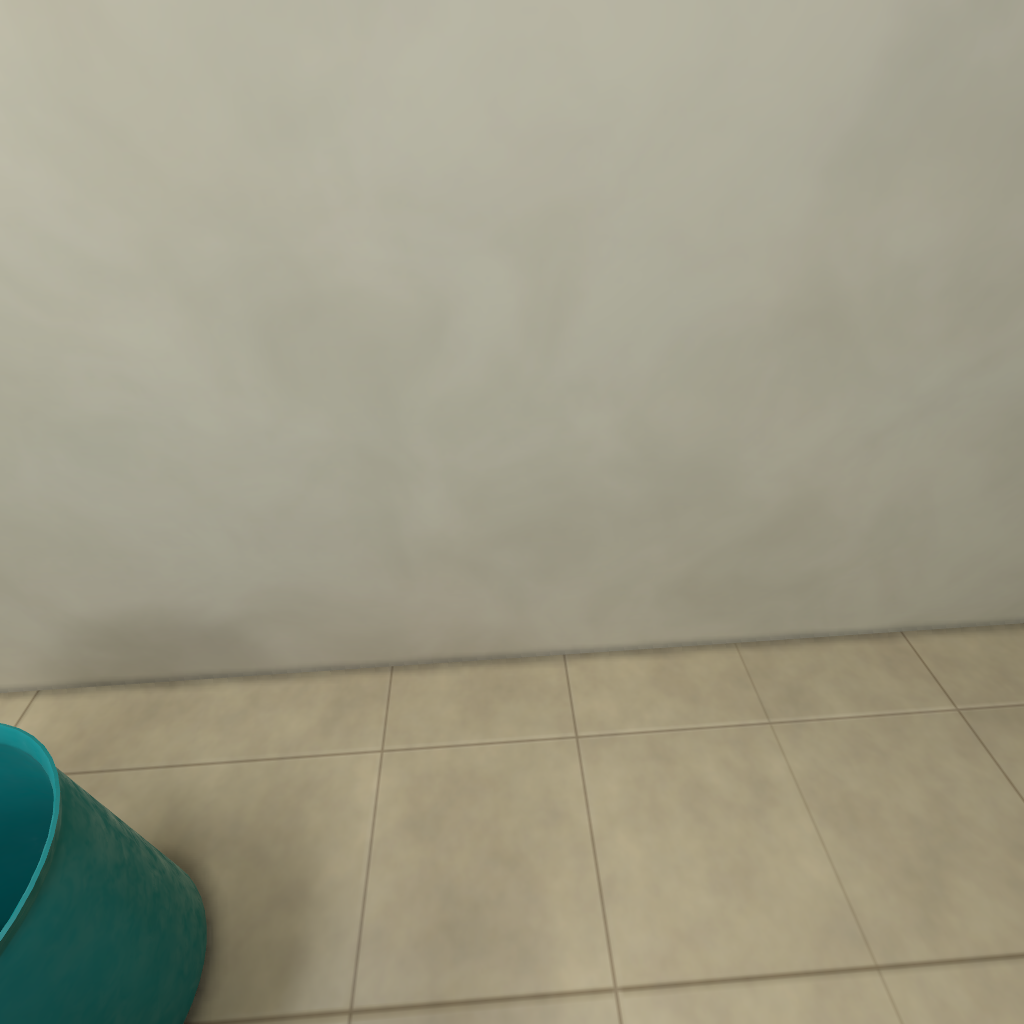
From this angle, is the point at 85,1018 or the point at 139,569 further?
the point at 139,569

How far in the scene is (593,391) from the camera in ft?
3.487

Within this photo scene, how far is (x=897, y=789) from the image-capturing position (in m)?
1.305

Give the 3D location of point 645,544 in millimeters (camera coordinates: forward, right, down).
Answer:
(1341, 322, 79)

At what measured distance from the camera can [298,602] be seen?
1.402 metres

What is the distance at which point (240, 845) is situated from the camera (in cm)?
125.6

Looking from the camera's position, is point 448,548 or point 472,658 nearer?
point 448,548

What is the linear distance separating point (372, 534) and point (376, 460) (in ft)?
0.684

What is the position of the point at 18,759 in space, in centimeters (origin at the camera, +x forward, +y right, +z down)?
(90.8, -80.7, 40.5)

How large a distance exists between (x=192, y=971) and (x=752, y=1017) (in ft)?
3.406

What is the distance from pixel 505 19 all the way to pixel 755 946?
160.7 centimetres

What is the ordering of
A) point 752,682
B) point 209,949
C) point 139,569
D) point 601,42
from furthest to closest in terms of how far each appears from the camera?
point 752,682 > point 139,569 > point 209,949 > point 601,42

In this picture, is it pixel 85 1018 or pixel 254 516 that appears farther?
pixel 254 516

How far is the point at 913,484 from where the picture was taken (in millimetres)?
1267

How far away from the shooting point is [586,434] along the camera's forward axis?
1.126 meters

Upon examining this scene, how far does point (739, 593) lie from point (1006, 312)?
0.804 meters

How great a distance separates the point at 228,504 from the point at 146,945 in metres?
0.780

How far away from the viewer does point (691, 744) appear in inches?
55.20

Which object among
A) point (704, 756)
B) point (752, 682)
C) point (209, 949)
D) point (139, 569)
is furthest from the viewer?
point (752, 682)

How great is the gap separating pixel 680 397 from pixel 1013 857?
1227mm

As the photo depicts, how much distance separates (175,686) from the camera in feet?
5.163

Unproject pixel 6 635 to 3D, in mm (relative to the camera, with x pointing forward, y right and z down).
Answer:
(1417, -1291, 315)

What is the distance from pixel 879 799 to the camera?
129.0 cm
